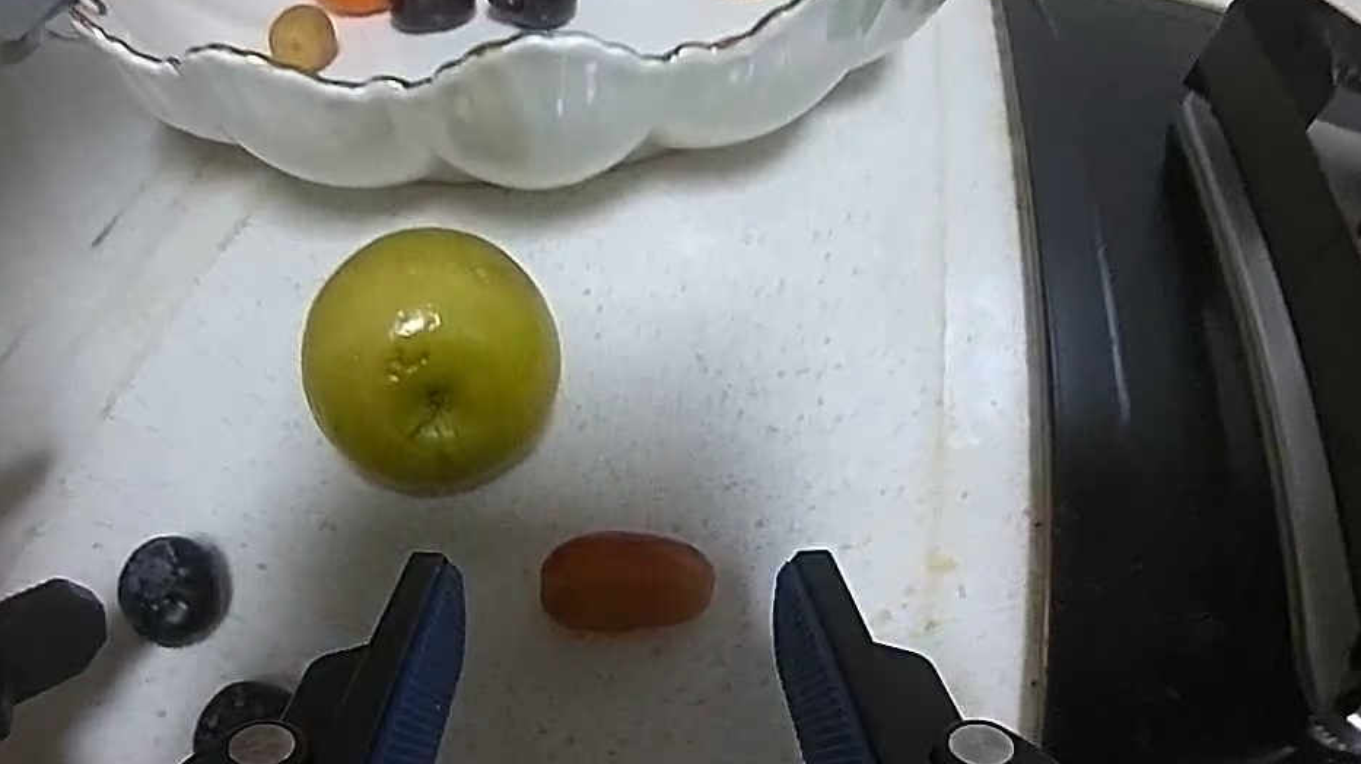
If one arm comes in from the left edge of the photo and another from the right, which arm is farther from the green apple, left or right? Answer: Right
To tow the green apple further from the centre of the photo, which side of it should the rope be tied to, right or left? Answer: Left
